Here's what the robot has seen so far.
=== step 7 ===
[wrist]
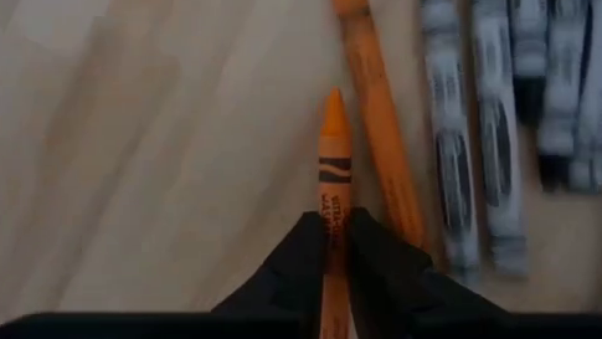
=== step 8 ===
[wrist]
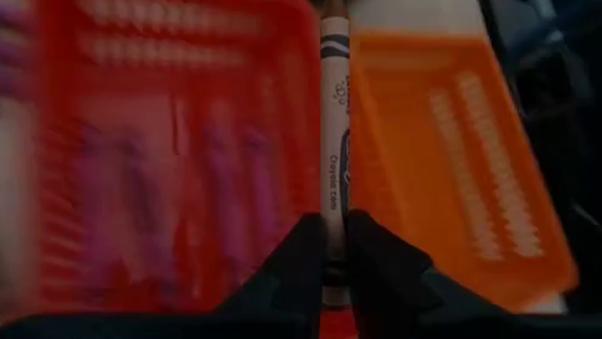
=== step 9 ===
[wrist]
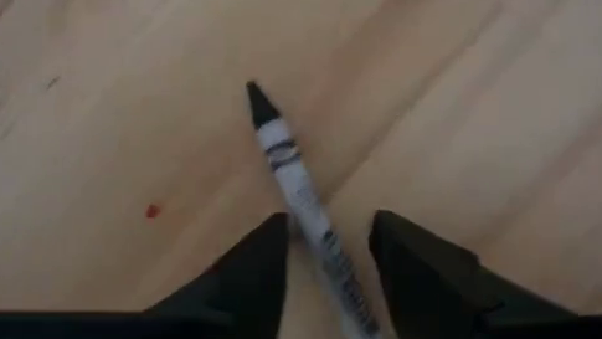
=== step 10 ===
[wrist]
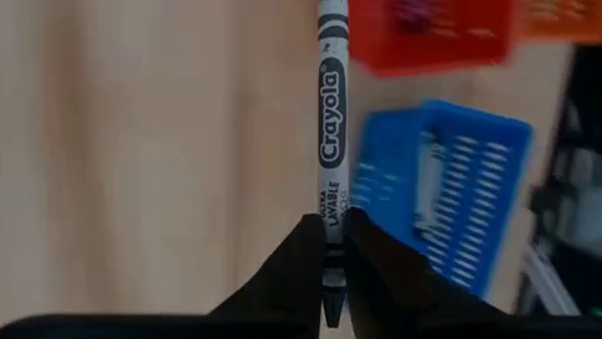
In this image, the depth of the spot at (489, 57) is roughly 232 millimetres.
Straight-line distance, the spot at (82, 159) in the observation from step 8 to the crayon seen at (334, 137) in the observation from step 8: 128 millimetres.
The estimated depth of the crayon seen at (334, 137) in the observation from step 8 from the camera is 108 millimetres.
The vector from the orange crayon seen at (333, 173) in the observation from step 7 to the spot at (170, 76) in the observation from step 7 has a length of 49 millimetres.
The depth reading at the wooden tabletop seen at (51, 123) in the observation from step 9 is 105 millimetres.
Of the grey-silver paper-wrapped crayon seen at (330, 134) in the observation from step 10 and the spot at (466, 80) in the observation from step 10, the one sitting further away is the spot at (466, 80) in the observation from step 10.
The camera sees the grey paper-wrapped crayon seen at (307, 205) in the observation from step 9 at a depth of 96 millimetres.
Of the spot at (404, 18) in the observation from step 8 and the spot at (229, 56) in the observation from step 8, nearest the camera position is the spot at (229, 56) in the observation from step 8.
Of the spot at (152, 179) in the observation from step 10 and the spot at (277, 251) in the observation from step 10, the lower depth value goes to the spot at (277, 251) in the observation from step 10.
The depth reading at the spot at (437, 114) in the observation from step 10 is 289 millimetres.
